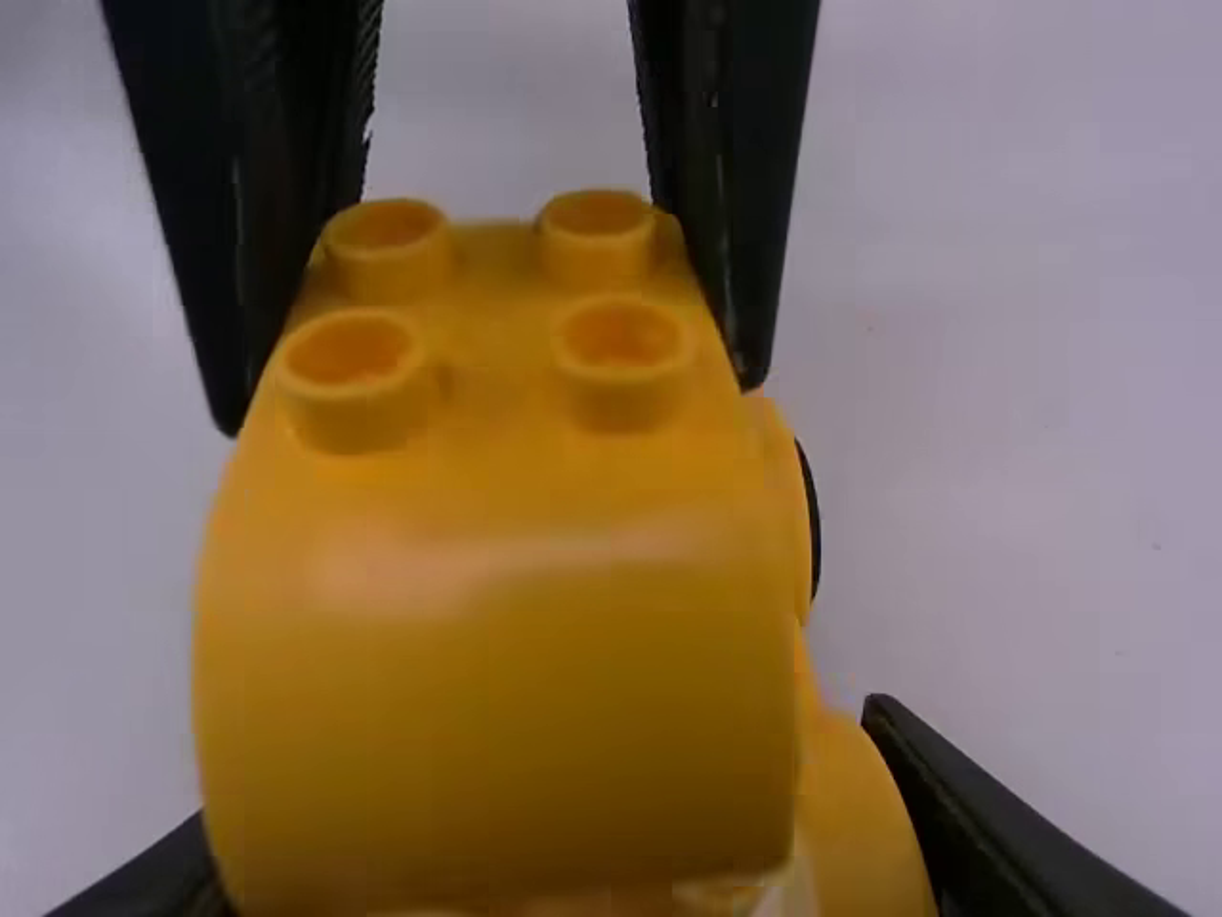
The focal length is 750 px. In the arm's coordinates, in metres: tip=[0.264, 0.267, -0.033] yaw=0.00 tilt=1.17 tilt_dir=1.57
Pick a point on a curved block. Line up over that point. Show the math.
Curved block: pixel (499, 709)
Where the gripper would land: (618, 742)
Gap right in the picture ≈ -0.007 m
Gap up in the picture ≈ -0.018 m (as if seen from straight overhead; perspective puts the point's pixel above the landing spot)
Picture right, in the arm's axes = (cos(yaw), sin(yaw)) = (cos(0.00), sin(0.00)) = (1.000, 0.000)
Picture up, in the arm's axes = (-sin(yaw), cos(yaw)) = (0.000, 1.000)
Move = gap right × picture right + gap up × picture up = -0.007 × (1.000, 0.000) + (-0.018) × (0.000, 1.000) = (-0.007, -0.018) m
Target = tip + move = (0.264, 0.267) + (-0.007, -0.018) = (0.257, 0.249) m
Distance to move = √((-0.007)² + (-0.018)²) = 0.019 m
Lined up already (within 0.02 m)? 0.019 < 0.02, so yes
